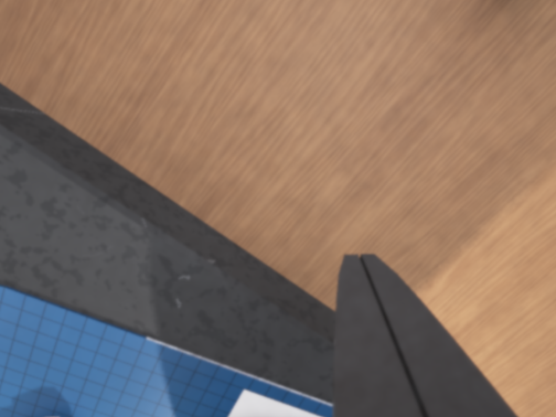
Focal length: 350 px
<question>What's the additional depth of point (202, 156) compared with point (180, 246), in mm? No need to be exact. Reply in plain English.</question>
<answer>The difference in camera distance, point (202, 156) minus point (180, 246), is 640 mm.</answer>
<question>Could you estimate how far point (438, 142) is from the camera, in mm? No need to be exact. Reply in plain English.</question>
<answer>The range from the camera to point (438, 142) is 753 mm.</answer>
<question>Give me the depth of point (263, 270). I need it in mm. No need to be exact. Reply in plain English.</question>
<answer>Relative to the camera, point (263, 270) sits at a depth of 161 mm.</answer>
